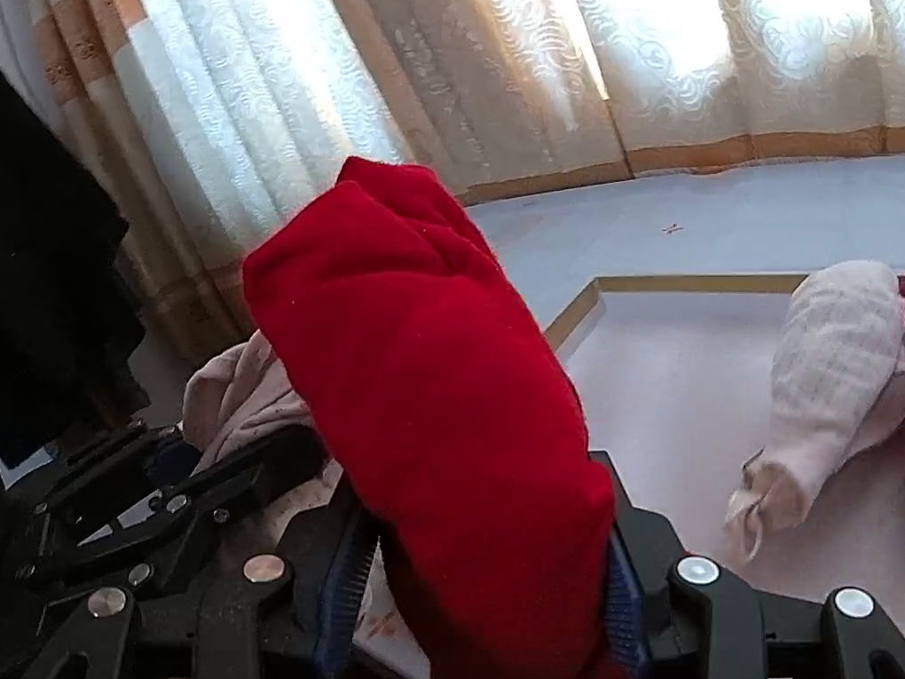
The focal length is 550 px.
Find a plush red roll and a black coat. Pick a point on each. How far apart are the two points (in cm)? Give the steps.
Plush red roll: pixel (427, 375), depth ≈ 9.0 cm
Black coat: pixel (18, 263), depth ≈ 85.8 cm
Gap across the image ≈ 97.9 cm
Depth gap = 85.8 - 9.0 = 76.8 cm
Distance = sqrt(gap across the image^2 + depth gap^2) = sqrt(97.9^2 + 76.8^2) = 124.4 cm
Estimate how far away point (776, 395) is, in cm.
21.2
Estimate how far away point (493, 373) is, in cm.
9.1
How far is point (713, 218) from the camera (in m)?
0.460
